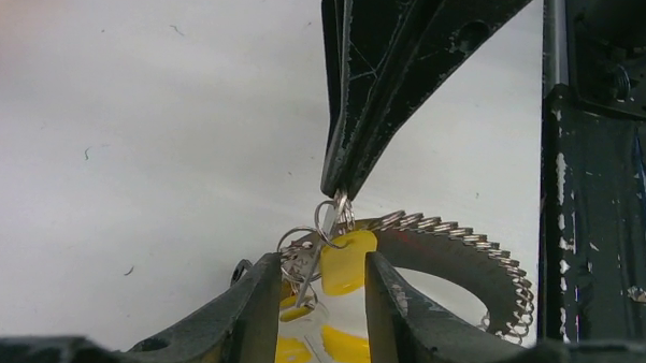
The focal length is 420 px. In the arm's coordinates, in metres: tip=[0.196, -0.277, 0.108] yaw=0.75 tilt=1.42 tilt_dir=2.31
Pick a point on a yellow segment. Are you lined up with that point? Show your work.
Yellow segment: pixel (348, 349)
Where the gripper would land if lowered vertically: (319, 280)
Gap right in the picture ≈ 0.017 m
Gap up in the picture ≈ -0.011 m
Picture right, in the arm's axes = (cos(yaw), sin(yaw)) = (cos(0.75), sin(0.75)) = (0.732, 0.682)
Picture up, in the arm's axes = (-sin(yaw), cos(yaw)) = (-0.682, 0.732)
Move = gap right × picture right + gap up × picture up = 0.017 × (0.732, 0.682) + (-0.011) × (-0.682, 0.732) = (0.020, 0.004) m
Goal = tip + move = (0.196, -0.277) + (0.020, 0.004) = (0.216, -0.273) m
Length of the move = √(0.020² + 0.004²) = 0.02040 m
Lined up (within 0.02 m)? 0.02040 ≥ 0.02, so no
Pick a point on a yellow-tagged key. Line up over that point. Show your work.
Yellow-tagged key: pixel (341, 265)
Where the gripper would land if lowered vertically: (319, 280)
Gap right in the picture ≈ 0.009 m
Gap up in the picture ≈ 0.004 m
Picture right, in the arm's axes = (cos(yaw), sin(yaw)) = (cos(0.75), sin(0.75)) = (0.732, 0.682)
Picture up, in the arm's axes = (-sin(yaw), cos(yaw)) = (-0.682, 0.732)
Move = gap right × picture right + gap up × picture up = 0.009 × (0.732, 0.682) + 0.004 × (-0.682, 0.732) = (0.004, 0.009) m
Goal = tip + move = (0.196, -0.277) + (0.004, 0.009) = (0.200, -0.268) m
Length of the move = √(0.004² + 0.009²) = 0.010 m
Lined up before the move (within 0.02 m)? 0.010 < 0.02, so yes
